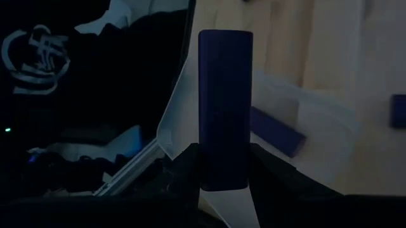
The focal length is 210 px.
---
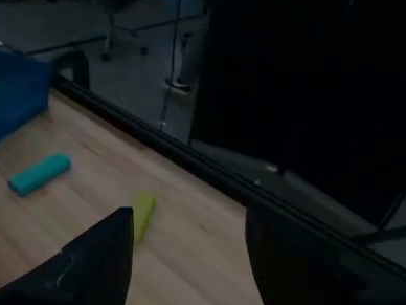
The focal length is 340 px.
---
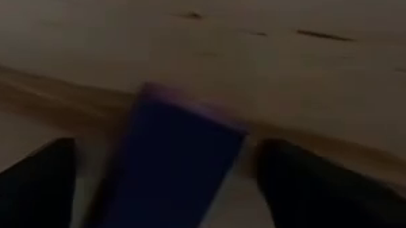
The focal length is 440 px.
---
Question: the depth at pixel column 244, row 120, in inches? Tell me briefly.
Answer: It's about 4.2 inches away.

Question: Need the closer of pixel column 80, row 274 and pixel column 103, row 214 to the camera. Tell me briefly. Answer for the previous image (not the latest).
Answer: Pretty sure it's pixel column 80, row 274.

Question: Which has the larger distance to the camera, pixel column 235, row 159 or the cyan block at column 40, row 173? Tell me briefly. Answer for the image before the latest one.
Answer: Pixel column 235, row 159, I'd say.

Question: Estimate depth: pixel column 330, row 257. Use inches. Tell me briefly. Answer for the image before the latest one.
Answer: Somewhere near 2.9 inches.

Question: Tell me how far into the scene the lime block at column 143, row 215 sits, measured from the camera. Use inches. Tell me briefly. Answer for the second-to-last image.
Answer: Close to 14.1 inches.

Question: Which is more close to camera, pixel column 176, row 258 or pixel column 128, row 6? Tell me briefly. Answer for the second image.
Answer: Pixel column 176, row 258 is nearer the lens.

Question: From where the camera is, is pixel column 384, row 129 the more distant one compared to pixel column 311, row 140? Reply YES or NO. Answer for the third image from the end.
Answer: NO

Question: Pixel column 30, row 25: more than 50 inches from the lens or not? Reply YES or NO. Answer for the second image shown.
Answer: YES

